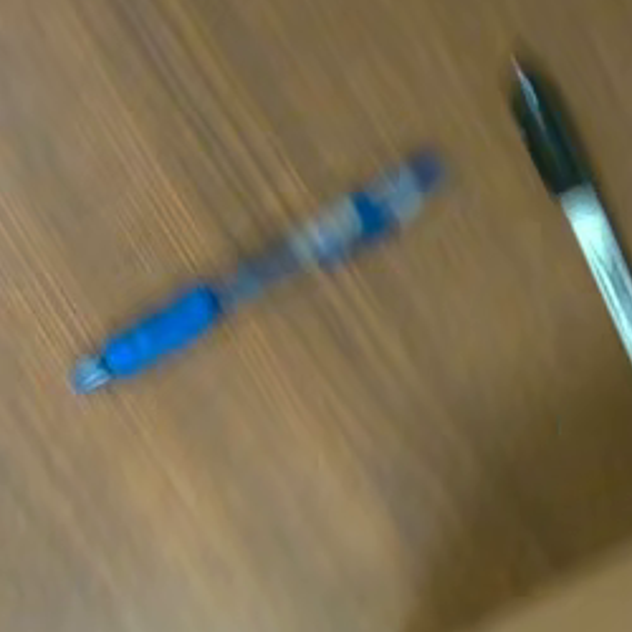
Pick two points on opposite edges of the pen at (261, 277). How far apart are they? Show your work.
Real size ≈ 14.6 cm
Edges: (73, 386), (441, 173)
Apparent size = √((441 − 73)² + (386 − 173)²) = 425 px
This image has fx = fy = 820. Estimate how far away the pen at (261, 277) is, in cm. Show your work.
Distance = focal length × real size / apparent size = 820 × 14.6 / 425 = 28.2 cm
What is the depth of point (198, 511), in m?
0.291
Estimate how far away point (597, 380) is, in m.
0.305
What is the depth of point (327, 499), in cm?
29.6
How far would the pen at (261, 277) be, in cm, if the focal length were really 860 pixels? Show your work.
Distance = focal length × real size / apparent size = 860 × 14.6 / 425 = 29.5 cm
